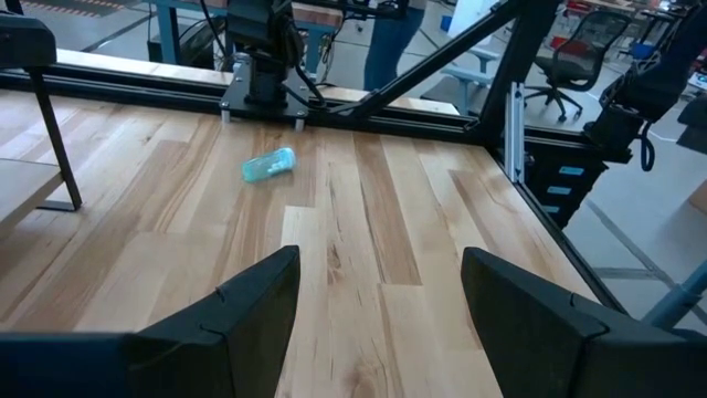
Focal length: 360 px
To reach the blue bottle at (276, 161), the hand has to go left.
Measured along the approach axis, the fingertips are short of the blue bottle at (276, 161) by 31.6 cm.
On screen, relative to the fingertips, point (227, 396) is lower.
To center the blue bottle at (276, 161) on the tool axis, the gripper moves 10.5 cm to the left and 4.5 cm down.
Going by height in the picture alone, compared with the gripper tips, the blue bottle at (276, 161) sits higher.
